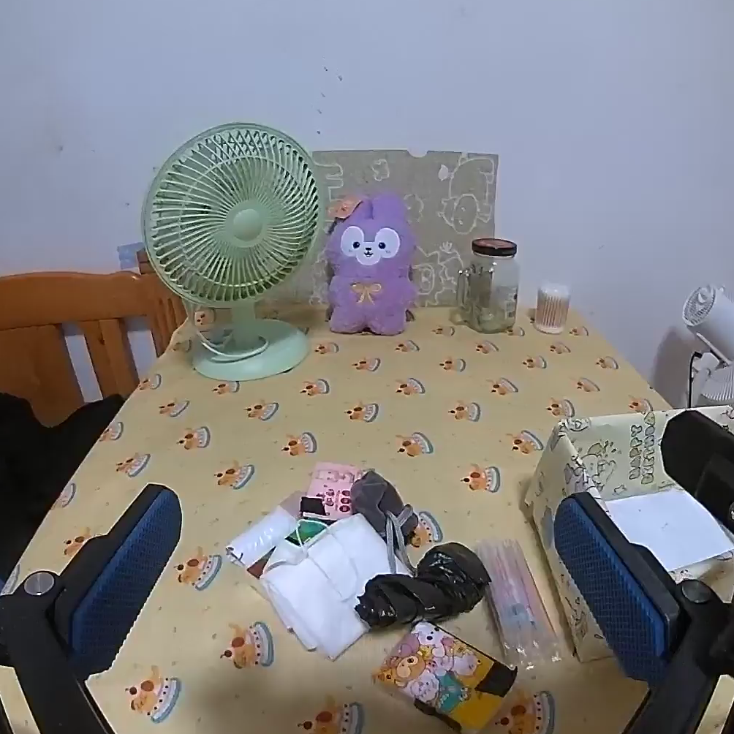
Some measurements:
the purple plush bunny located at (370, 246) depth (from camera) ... 27 in
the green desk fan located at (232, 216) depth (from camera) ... 18 in
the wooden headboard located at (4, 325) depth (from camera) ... 30 in
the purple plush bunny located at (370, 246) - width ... 5 in
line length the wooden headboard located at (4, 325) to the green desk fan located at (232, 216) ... 28 in
